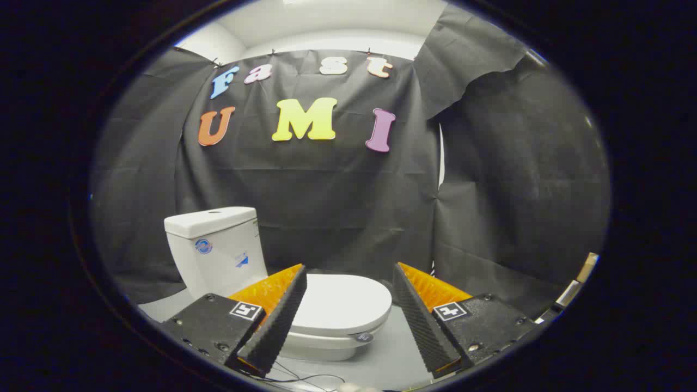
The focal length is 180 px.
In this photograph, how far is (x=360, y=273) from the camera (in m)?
1.088

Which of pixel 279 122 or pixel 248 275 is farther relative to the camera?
pixel 279 122

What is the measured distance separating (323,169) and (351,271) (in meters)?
0.793

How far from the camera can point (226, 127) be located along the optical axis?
952mm

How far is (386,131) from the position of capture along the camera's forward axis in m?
1.052

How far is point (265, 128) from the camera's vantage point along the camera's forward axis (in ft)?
3.202

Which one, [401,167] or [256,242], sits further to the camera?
[401,167]

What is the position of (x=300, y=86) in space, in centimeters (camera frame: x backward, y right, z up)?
(-96.9, -38.0, 92.2)

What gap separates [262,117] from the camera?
0.963m

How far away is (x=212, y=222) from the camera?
0.356 meters

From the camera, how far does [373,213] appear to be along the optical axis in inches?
42.82

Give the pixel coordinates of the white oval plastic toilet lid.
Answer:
(343, 302)

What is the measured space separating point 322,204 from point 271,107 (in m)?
0.866

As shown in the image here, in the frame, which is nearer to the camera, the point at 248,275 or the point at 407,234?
the point at 248,275

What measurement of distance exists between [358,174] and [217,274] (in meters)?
0.933

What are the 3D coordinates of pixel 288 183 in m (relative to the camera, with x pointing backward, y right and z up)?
(-1.021, -0.395, 0.103)

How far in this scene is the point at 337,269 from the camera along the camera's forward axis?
1.091 m

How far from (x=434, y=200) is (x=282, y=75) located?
5.088 feet
